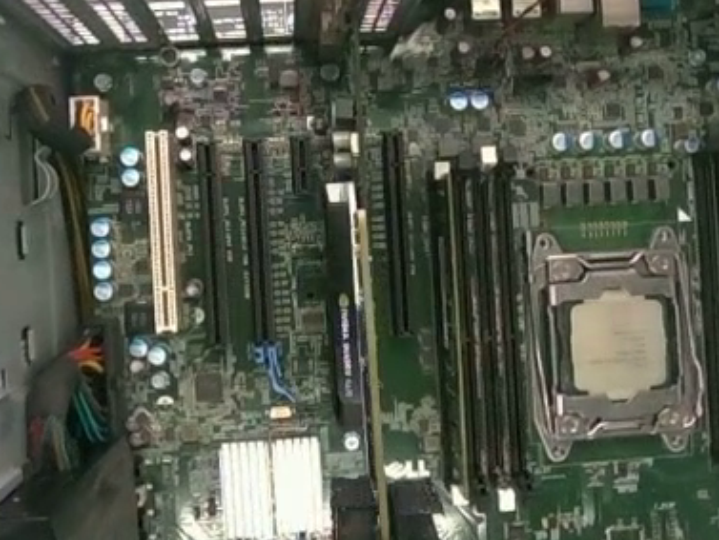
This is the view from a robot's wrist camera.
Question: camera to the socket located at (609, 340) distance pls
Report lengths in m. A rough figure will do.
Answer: It's roughly 0.34 meters from the lens.

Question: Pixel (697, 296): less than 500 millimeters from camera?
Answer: Yes.

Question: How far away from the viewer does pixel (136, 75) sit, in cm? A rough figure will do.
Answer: 33 centimeters.

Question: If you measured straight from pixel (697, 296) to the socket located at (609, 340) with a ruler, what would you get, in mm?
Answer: Just about 50 millimeters.

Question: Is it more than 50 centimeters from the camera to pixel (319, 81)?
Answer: No.

